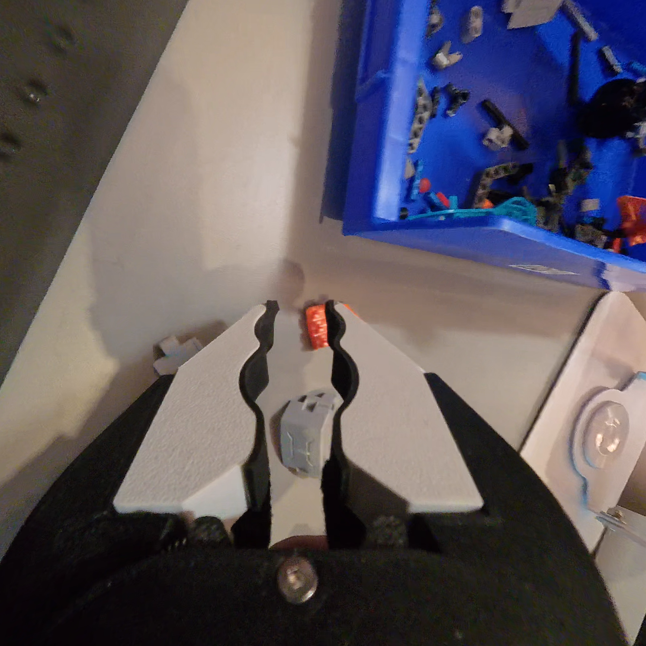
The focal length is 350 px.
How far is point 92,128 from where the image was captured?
0.14 metres

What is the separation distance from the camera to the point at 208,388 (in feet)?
0.28

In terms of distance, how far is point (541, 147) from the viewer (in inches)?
10.42

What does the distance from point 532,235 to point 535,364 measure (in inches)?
8.21

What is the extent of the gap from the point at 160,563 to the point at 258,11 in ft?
0.73

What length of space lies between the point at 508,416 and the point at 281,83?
0.28 m

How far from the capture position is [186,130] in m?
0.16

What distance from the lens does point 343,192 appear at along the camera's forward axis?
20.3 centimetres

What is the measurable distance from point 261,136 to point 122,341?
0.403 ft

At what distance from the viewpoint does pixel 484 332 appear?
0.26 m

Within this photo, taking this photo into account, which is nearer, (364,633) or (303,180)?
(364,633)

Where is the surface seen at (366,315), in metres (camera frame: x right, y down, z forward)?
(0.026, -0.004, 0.217)

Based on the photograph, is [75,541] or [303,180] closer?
[75,541]

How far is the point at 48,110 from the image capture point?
126mm

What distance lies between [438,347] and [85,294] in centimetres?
21.0

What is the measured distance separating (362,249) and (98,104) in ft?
0.46

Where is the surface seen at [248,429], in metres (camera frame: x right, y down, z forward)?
(-0.017, 0.024, 0.075)

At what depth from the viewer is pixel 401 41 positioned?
0.495ft

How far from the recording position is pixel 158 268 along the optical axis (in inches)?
6.43

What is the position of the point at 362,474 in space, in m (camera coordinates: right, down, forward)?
(0.008, 0.030, 0.068)
